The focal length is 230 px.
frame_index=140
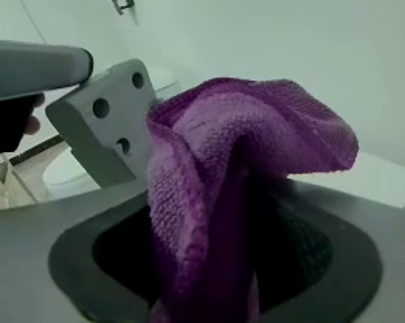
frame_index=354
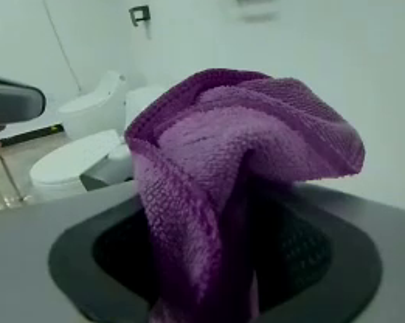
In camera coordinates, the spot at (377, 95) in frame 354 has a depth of 0.392 m.
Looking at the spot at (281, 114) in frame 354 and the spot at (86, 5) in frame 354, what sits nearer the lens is the spot at (281, 114) in frame 354.
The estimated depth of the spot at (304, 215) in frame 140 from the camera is 0.082 m.
